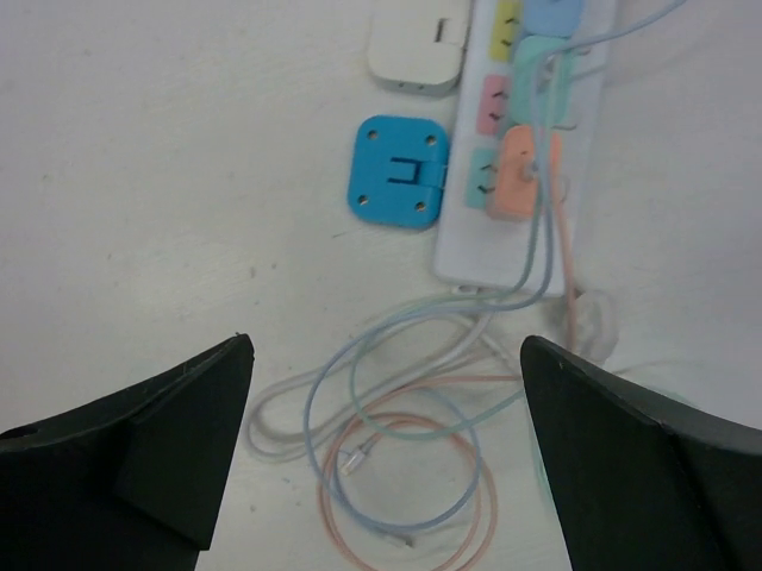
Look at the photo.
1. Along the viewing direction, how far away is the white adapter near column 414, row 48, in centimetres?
~29.1 cm
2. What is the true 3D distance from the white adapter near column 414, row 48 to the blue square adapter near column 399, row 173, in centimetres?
~8.3 cm
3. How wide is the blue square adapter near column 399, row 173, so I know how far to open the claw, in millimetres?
~57 mm
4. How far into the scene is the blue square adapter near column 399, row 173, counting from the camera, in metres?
~0.279 m
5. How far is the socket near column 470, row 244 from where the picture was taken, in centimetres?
~28.4 cm
